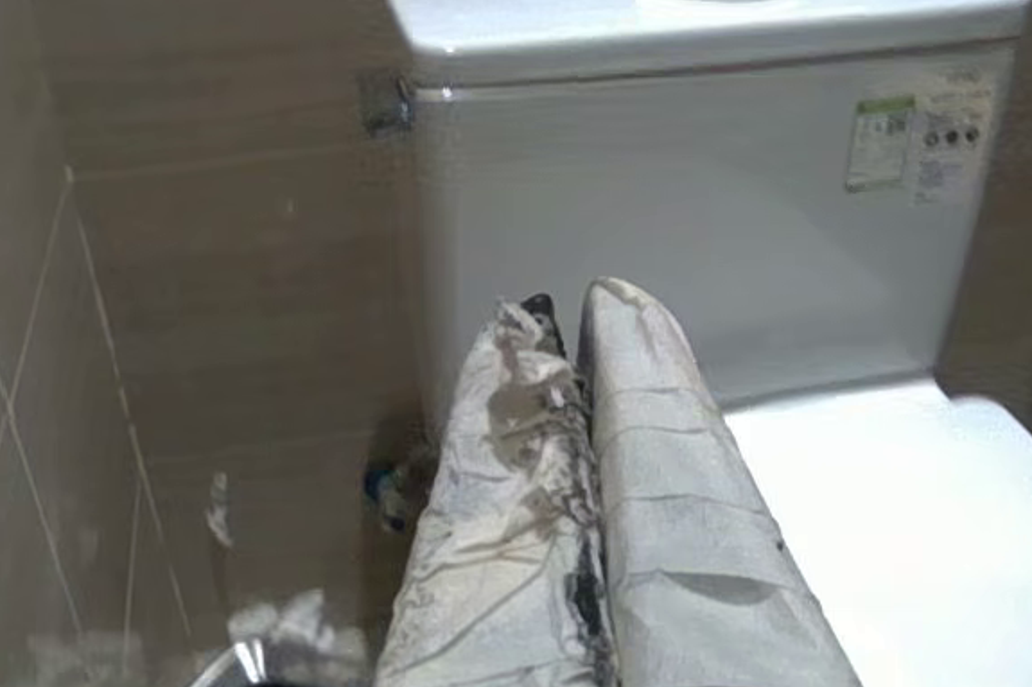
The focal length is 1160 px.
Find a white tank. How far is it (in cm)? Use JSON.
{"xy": [706, 149], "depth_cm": 80.0}
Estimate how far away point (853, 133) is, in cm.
81.6
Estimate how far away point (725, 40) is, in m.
0.76
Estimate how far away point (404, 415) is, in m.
1.21
